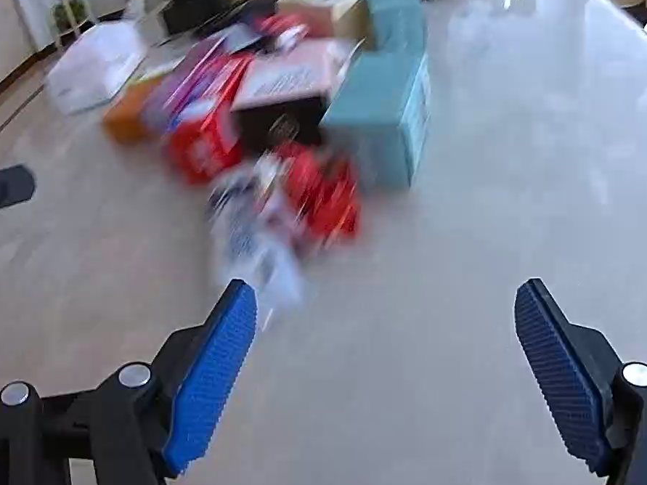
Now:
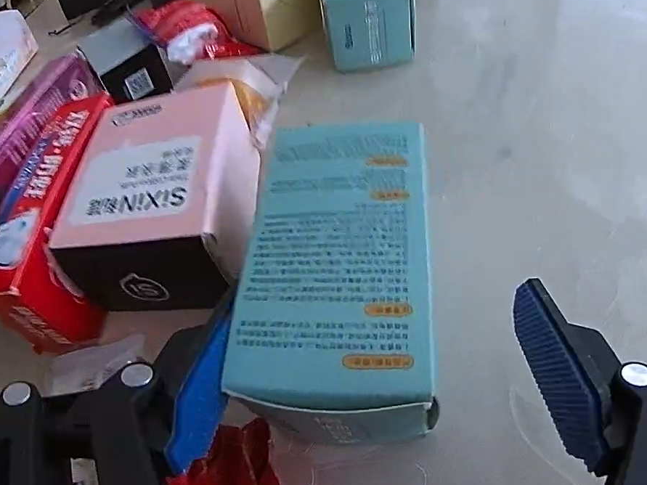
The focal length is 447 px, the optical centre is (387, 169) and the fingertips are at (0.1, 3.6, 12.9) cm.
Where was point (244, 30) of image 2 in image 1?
[321, 32]
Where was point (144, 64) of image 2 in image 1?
[260, 48]
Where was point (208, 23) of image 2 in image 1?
[303, 24]
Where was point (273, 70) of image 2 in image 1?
[344, 46]
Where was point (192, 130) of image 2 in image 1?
[310, 61]
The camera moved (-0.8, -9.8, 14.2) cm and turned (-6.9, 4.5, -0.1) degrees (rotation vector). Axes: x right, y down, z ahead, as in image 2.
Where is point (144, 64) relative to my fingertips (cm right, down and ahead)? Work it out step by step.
Same point in image 1: (260, 48)
Lens distortion: large, but it has little effect on this depth
Without the rotation = (260, 48) rotated by (6.9, -4.5, 0.1) degrees = (215, -16)
Disparity in y = -16 − 64 = -80 px
Pixels from centre = -16 − 169 = -185 px
Depth = (focal length × move down − pixels from centre × move ahead) / disparity = (447 × (-9.8) − (-185) × 14.2) / (-80) = (-4380.6 − (-2627)) / (-80) = -1753.6 / (-80) = 21.9 cm
Right of the camera ≈ -13.7 cm
Down from the camera ≈ -5.9 cm
From the fingertips = (right, down, depth) − fingertips = (-13.7, -5.9, 21.9) − (0.1, 3.6, 12.9) = (-13.8, -9.5, 9.0) cm
If I closed now, would that point be between the fingertips? no
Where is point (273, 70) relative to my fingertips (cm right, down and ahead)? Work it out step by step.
Same point in image 1: (344, 46)
Lens distortion: small
Without the rotation = (344, 46) rotated by (6.9, -4.5, 0.1) degrees = (306, -16)
Disparity in y = -16 − 70 = -86 px
Pixels from centre = -16 − 169 = -185 px
Depth = (focal length × move down − pixels from centre × move ahead) / disparity = (447 × (-9.8) − (-185) × 14.2) / (-86) = (-4380.6 − (-2627)) / (-86) = -1753.6 / (-86) = 20.4 cm
Right of the camera ≈ -5.4 cm
Down from the camera ≈ -4.7 cm
From the fingertips = (right, down, depth) − fingertips = (-5.4, -4.7, 20.4) − (0.1, 3.6, 12.9) = (-5.5, -8.3, 7.5) cm
If I closed now, would that point be between the fingertips? no
